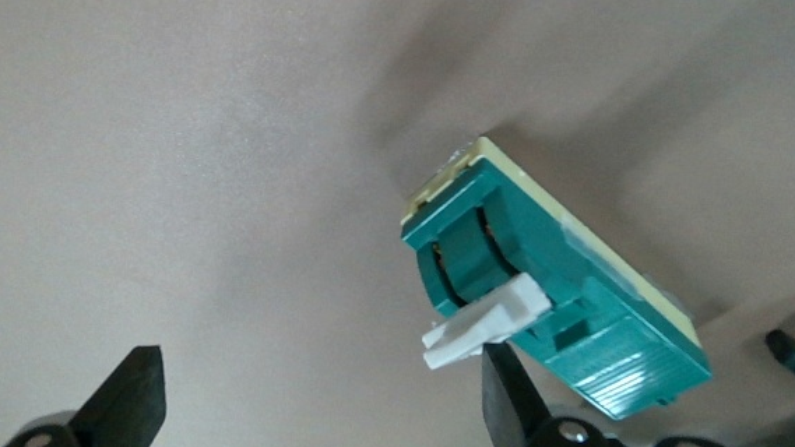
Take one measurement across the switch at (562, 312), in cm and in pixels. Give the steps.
Actual size: about 12.2 cm
Opposite edges: (422, 190), (666, 404)
Apparent size = sqrt((666 - 422)^2 + (404 - 190)^2) = 325 px
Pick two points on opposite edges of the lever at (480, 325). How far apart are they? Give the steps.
Actual size: about 4.1 cm
Opposite edges: (423, 359), (542, 290)
Apparent size = sqrt((542 - 423)^2 + (359 - 290)^2) = 138 px
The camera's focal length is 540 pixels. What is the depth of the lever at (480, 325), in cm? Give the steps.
Depth = focal length * actual size / apparent size = 540 * 4.1 / 138 = 16.0 cm
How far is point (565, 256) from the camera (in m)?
0.18
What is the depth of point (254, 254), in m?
0.25
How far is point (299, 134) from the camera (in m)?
0.21
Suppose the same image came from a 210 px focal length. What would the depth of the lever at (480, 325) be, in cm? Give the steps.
Depth = focal length * actual size / apparent size = 210 * 4.1 / 138 = 6.2 cm
